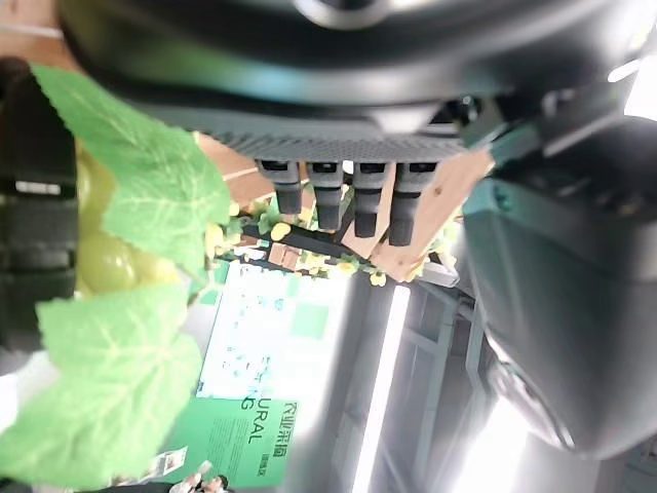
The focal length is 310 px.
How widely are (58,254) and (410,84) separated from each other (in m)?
0.149

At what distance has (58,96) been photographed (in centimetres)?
12.2

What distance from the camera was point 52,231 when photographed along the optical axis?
12.4 centimetres

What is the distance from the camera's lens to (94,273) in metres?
0.133

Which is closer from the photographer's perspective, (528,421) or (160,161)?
(528,421)

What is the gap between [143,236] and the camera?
0.470 ft

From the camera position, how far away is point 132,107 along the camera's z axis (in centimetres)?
5.6

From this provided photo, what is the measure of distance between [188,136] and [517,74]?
163 mm

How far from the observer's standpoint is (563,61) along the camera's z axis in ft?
0.153

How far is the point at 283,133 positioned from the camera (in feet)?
0.204

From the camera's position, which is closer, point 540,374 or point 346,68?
point 346,68

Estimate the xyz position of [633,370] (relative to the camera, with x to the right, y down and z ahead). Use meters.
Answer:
(0.058, 0.023, 0.061)

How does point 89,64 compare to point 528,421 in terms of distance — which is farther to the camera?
point 528,421

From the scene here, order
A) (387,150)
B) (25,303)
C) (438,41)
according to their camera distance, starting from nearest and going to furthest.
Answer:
(438,41) < (387,150) < (25,303)

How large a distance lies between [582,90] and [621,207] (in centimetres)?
2.0

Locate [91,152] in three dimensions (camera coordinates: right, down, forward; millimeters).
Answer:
(-106, -44, 132)

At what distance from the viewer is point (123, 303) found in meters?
0.137

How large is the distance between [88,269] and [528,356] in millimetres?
164

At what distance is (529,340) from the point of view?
0.240 feet

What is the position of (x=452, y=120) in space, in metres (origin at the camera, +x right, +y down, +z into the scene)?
(0.021, -0.026, 0.060)

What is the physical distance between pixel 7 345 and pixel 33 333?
0.011 meters

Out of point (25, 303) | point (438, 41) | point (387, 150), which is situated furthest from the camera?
point (25, 303)

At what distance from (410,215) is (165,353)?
0.139 meters
